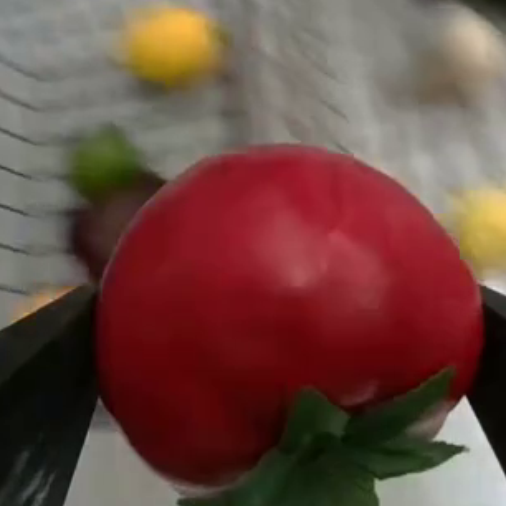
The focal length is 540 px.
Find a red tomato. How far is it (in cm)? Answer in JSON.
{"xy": [290, 313], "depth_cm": 7.4}
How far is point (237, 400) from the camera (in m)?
0.076
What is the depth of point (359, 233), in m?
0.079
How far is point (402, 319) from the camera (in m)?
0.076
